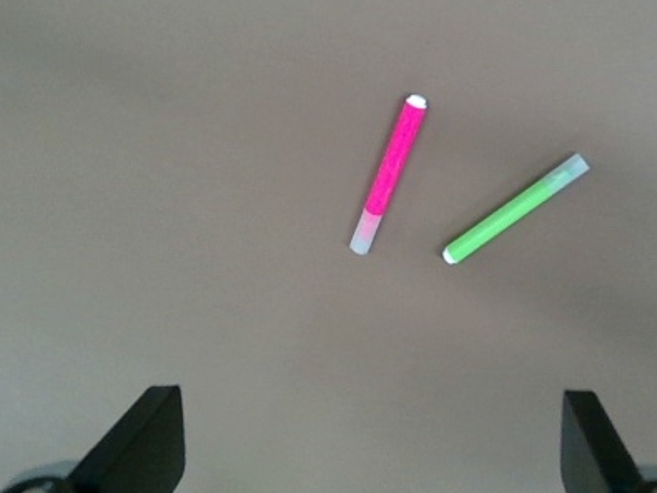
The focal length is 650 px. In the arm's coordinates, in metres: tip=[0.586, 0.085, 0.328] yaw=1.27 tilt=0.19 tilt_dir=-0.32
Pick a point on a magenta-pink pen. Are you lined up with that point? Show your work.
Magenta-pink pen: at (410, 119)
Going straight down, the gripper lands at: (404, 119)
Offset right in the picture: about 0.003 m
Offset up in the picture: about 0.000 m
Picture right, in the arm's axes = (cos(yaw), sin(yaw)) = (cos(1.27), sin(1.27)) = (0.296, 0.955)
Picture up, in the arm's axes = (-sin(yaw), cos(yaw)) = (-0.955, 0.296)
Move = offset right * picture right + offset up * picture up = 0.003 * (0.296, 0.955) + 0.000 * (-0.955, 0.296) = (0.001, 0.003) m
New position = tip + move = (0.586, 0.085) + (0.001, 0.003) = (0.587, 0.088) m
Length of the move = sqrt(0.001^2 + 0.003^2) = 0.003 m
Lined up (within 0.02 m)? 0.003 < 0.02, so yes
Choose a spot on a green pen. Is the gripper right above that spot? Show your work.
Green pen: at (573, 167)
Going straight down, the gripper lands at: (404, 119)
Offset right in the picture: about 0.125 m
Offset up in the picture: about -0.040 m
Picture right, in the arm's axes = (cos(yaw), sin(yaw)) = (cos(1.27), sin(1.27)) = (0.296, 0.955)
Picture up, in the arm's axes = (-sin(yaw), cos(yaw)) = (-0.955, 0.296)
Move = offset right * picture right + offset up * picture up = 0.125 * (0.296, 0.955) + (-0.040) * (-0.955, 0.296) = (0.075, 0.108) m
New position = tip + move = (0.586, 0.085) + (0.075, 0.108) = (0.661, 0.193) m
Length of the move = sqrt(0.075^2 + 0.108^2) = 0.131 m
Lined up (within 0.02 m)? 0.131 >= 0.02, so no
